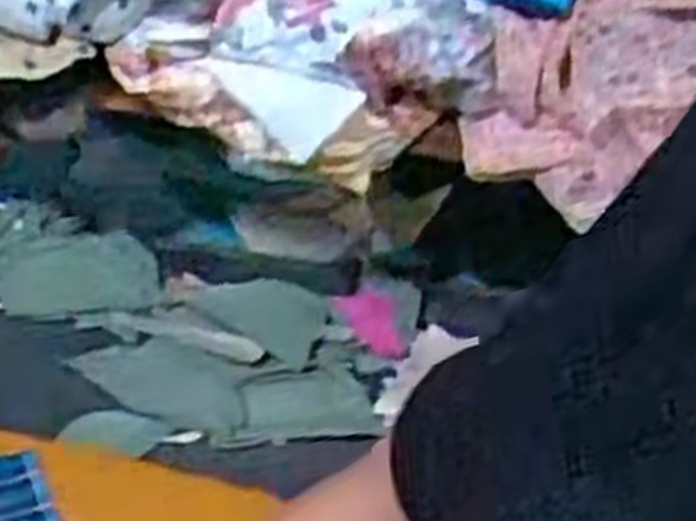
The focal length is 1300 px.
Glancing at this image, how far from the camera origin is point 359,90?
2.307ft

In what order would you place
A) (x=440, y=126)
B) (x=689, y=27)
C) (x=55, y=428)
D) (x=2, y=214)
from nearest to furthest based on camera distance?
(x=689, y=27), (x=440, y=126), (x=55, y=428), (x=2, y=214)

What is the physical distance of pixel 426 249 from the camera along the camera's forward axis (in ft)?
3.33

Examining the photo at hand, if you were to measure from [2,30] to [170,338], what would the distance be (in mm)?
292

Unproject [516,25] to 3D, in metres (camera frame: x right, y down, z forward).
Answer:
(0.085, -0.119, 0.679)

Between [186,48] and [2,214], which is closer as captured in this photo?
[186,48]

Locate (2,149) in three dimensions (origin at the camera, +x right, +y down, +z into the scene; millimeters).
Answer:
(-287, -93, 1066)

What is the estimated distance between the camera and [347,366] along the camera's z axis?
91.3 centimetres

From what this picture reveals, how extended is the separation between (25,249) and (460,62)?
40.1 cm

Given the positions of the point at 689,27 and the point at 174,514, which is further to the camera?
the point at 174,514

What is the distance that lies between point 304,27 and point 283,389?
295 mm

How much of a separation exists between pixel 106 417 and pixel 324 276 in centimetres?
21.8

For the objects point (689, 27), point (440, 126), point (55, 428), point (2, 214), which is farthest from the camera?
point (2, 214)

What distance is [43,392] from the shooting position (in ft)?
2.83

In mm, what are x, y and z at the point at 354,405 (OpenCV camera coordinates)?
(4, 101, 910)

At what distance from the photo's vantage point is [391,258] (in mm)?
1009

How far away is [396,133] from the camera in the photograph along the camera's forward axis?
736 millimetres

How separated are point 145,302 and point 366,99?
286 mm

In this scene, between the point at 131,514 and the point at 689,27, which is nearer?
the point at 689,27

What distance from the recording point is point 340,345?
0.91 meters

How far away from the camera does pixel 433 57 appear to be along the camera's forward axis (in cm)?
67.7

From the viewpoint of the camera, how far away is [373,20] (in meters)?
0.66

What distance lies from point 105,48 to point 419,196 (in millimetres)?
391
